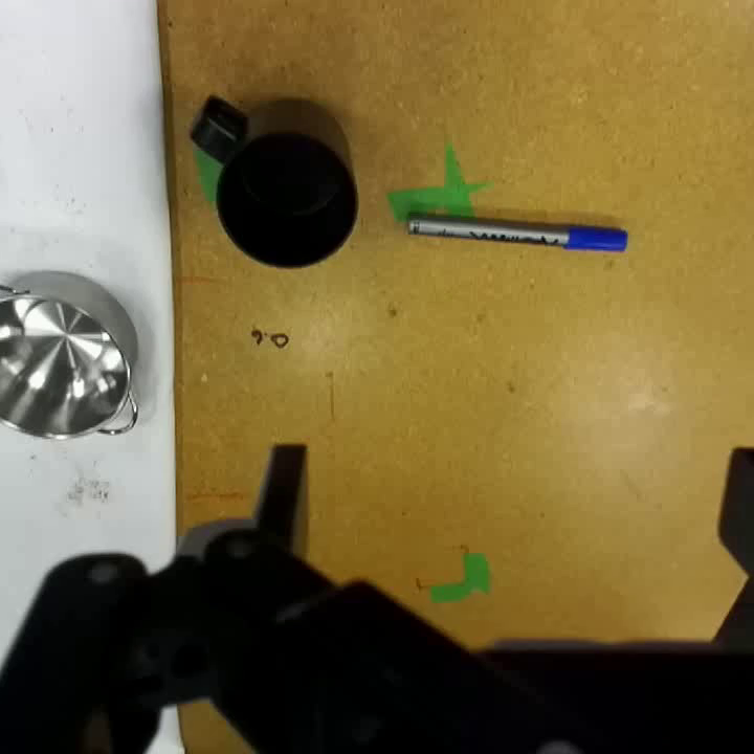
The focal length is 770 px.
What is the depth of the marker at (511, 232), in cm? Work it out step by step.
Real span ≈ 16.8 cm
Edge pixels: (407, 225), (626, 241)
Span in the image = sqrt((626 - 407)^2 + (241 - 225)^2) = 220 px
Depth = focal length * real span / span in the image = 770 * 16.8 / 220 = 58.8 cm
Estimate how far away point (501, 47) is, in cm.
51.5
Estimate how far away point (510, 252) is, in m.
0.599
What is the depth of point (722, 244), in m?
0.603
